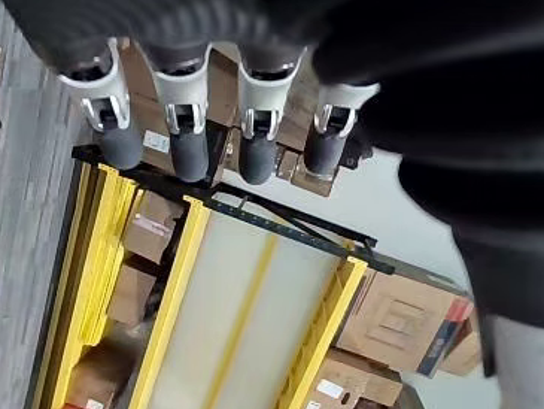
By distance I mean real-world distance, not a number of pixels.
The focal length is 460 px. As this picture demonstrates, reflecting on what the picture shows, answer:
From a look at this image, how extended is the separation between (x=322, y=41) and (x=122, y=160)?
13.0 cm

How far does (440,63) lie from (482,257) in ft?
0.10

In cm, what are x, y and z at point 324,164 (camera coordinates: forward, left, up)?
(17.9, -1.9, 1.4)

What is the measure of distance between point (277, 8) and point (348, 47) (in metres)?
0.01

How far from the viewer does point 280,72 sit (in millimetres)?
142

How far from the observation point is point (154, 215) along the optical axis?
1894 mm

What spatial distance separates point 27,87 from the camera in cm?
144.4

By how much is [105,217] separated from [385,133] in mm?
1987

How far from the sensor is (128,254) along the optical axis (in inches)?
80.05

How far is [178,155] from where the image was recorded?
0.18m

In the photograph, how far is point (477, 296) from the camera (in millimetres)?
79

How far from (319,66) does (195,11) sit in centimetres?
2.1

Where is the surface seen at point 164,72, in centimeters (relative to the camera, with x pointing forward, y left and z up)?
(13.5, 3.0, 3.6)

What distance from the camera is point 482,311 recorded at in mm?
81

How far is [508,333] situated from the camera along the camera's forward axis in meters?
0.08

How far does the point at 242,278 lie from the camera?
2.31 m

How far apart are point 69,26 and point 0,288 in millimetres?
1854

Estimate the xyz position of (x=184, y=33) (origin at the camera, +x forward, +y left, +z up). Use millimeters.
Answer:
(80, 14, 27)
